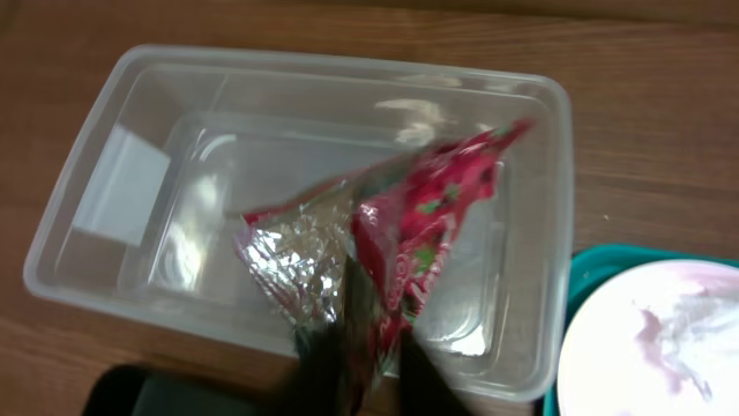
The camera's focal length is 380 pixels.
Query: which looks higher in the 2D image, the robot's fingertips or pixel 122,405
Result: the robot's fingertips
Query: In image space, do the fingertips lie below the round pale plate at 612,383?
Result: no
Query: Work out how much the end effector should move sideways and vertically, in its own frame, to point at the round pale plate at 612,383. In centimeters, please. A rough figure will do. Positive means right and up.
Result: 17, -15
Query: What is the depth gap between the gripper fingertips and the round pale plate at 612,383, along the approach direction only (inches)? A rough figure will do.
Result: 4
